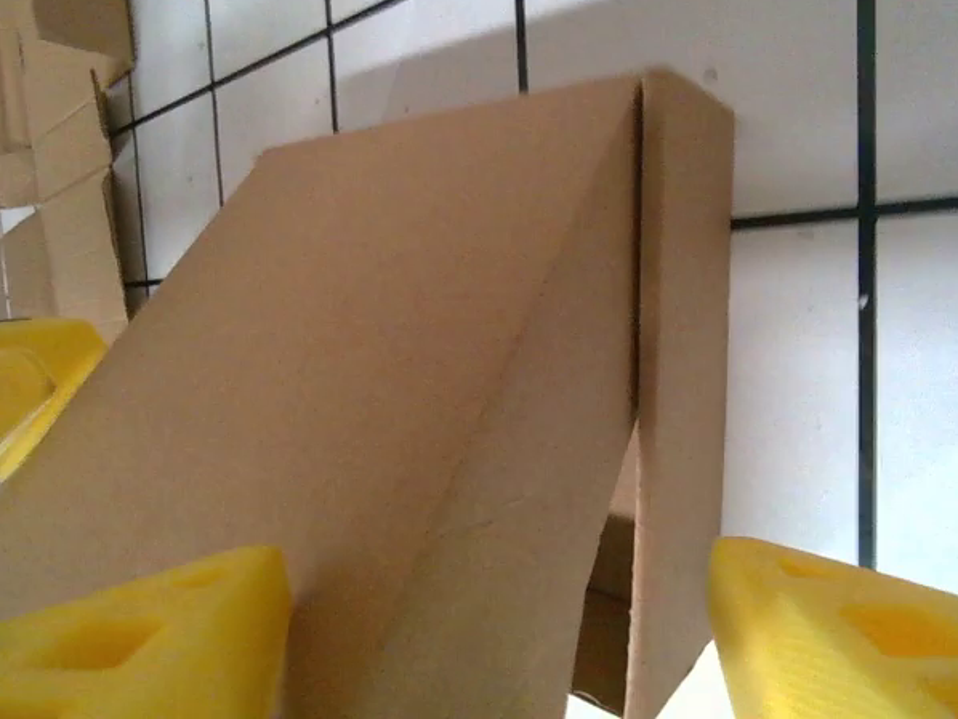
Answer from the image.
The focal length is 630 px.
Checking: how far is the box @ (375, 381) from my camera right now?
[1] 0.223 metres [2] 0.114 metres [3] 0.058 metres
2

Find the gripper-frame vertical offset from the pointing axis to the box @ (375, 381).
Up: 0.015 metres.

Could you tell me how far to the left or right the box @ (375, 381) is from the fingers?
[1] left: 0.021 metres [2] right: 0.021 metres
1

